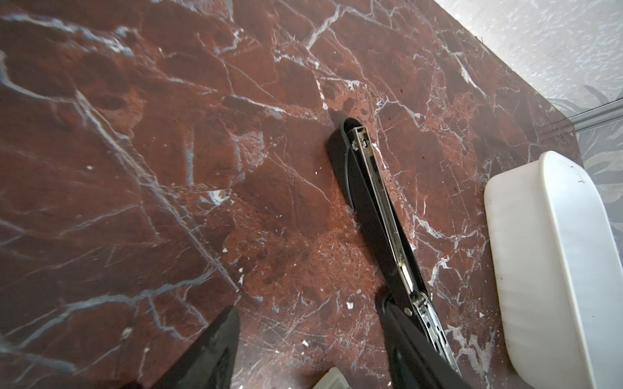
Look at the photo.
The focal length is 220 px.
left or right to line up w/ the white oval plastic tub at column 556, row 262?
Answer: right
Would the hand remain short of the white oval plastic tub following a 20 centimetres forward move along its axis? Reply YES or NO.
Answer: NO
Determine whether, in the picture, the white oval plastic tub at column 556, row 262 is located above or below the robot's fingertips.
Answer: above
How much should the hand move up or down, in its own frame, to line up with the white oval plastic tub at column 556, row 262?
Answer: down by 5.7 centimetres
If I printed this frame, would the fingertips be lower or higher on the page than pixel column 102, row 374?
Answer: higher
